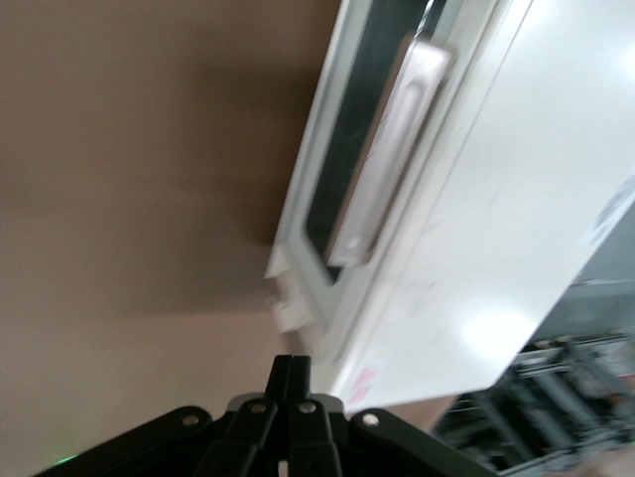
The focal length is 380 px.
> Measured side to side, is the handle larger than 50mm?
No.
> So how far away from us is the handle in this picture?
189mm, roughly.
> Figure out the length of the handle.
Around 132mm, longest side.
